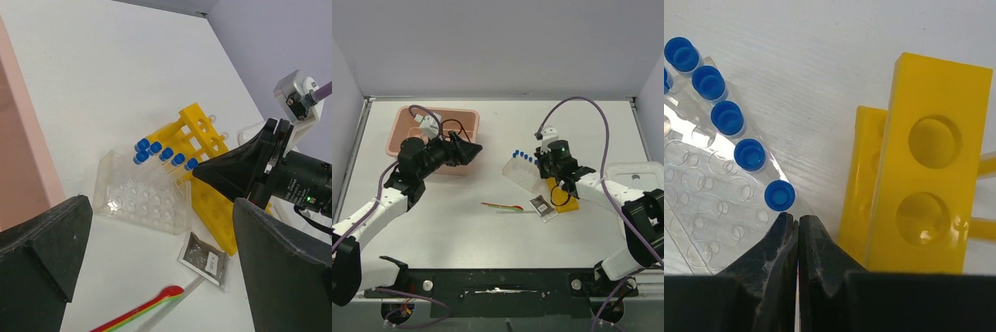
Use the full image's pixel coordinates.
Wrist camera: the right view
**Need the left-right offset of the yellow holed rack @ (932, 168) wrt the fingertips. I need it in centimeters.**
5.4 centimeters right, more or less.

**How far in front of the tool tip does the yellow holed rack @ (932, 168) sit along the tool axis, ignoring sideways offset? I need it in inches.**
0.3 inches ahead.

